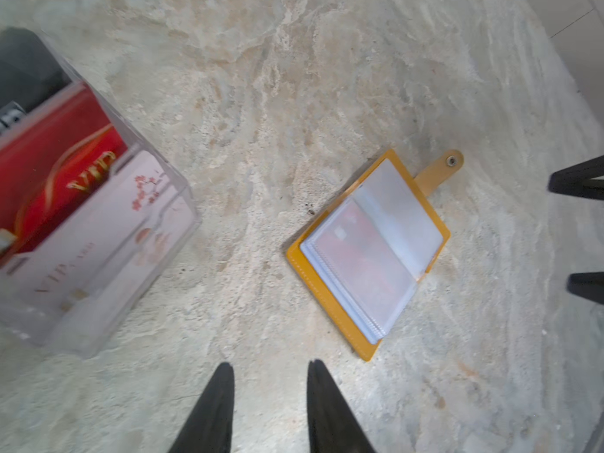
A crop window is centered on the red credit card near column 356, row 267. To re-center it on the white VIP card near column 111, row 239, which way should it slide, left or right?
Left
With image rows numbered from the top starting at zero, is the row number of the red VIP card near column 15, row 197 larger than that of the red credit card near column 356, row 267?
No
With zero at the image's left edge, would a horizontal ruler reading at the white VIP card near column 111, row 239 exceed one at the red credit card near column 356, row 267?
No
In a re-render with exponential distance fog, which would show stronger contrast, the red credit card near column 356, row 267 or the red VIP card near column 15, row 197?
The red VIP card
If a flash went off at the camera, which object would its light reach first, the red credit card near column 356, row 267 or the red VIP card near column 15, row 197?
The red VIP card
